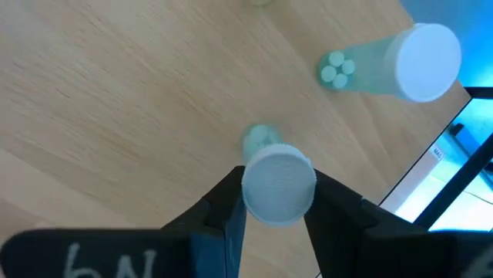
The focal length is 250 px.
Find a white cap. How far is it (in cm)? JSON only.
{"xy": [280, 177], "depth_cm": 8.5}
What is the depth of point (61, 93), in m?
0.112
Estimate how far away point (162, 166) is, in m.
0.130
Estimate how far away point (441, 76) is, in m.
0.084
